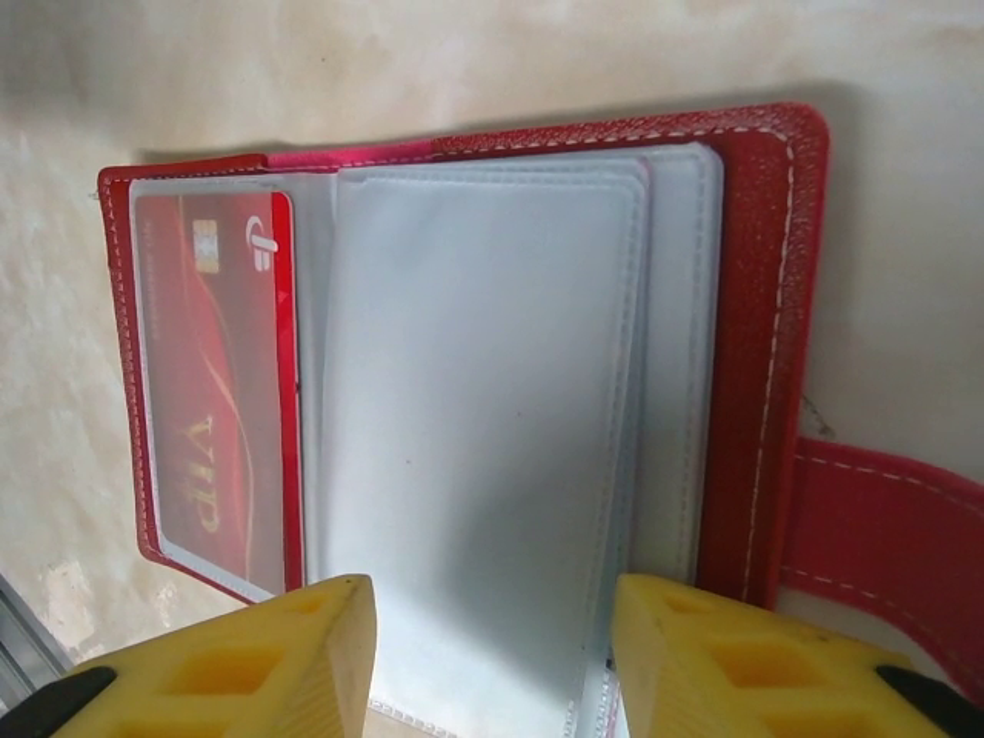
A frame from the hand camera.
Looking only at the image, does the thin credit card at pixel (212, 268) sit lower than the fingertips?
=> no
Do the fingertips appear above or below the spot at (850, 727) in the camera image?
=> above
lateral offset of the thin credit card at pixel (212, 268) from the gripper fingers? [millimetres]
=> left by 59 mm
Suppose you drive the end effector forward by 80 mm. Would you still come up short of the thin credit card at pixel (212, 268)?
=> no
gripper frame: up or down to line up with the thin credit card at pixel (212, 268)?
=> up
